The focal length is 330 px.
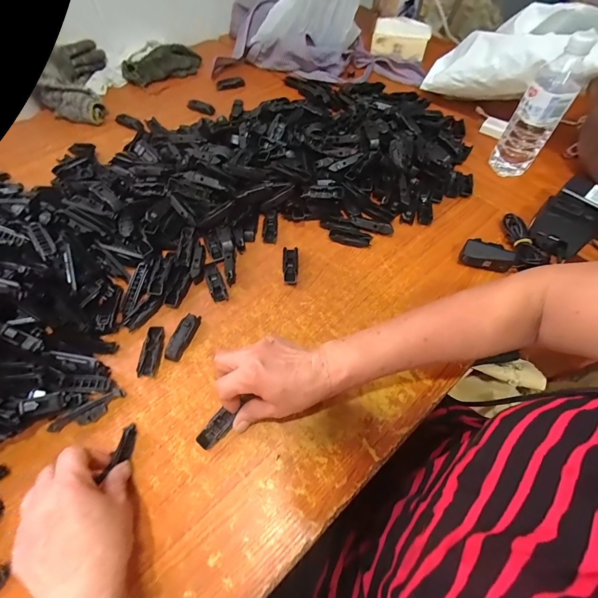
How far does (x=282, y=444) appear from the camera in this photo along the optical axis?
0.375 meters

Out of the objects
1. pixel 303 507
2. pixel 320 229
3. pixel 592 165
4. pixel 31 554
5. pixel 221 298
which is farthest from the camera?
pixel 592 165

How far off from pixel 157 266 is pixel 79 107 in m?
0.450

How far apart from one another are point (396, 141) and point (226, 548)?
0.613 metres

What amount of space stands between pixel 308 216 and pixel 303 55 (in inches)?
18.88

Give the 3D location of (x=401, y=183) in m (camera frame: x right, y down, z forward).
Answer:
(0.172, -0.193, 0.558)

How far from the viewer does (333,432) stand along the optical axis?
1.251 ft

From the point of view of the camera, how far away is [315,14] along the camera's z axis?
72.1cm

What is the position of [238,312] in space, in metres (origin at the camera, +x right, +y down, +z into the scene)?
(-0.085, 0.018, 0.464)

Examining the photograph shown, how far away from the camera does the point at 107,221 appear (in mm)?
499

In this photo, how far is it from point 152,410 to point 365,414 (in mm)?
251

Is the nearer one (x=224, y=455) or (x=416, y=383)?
(x=224, y=455)

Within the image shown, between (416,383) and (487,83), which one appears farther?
(487,83)

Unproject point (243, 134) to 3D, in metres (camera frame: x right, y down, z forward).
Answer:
(-0.096, -0.285, 0.576)

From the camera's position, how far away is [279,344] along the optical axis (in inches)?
14.33

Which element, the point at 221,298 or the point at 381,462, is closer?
the point at 381,462

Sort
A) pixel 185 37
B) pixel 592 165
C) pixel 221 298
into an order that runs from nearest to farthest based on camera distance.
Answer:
1. pixel 221 298
2. pixel 592 165
3. pixel 185 37

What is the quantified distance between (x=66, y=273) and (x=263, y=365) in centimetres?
28.3

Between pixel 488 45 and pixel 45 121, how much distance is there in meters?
0.881

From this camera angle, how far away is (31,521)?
0.266m

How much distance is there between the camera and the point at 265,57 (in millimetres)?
789

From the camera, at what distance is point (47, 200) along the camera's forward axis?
510mm

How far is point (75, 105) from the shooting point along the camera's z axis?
0.659 m
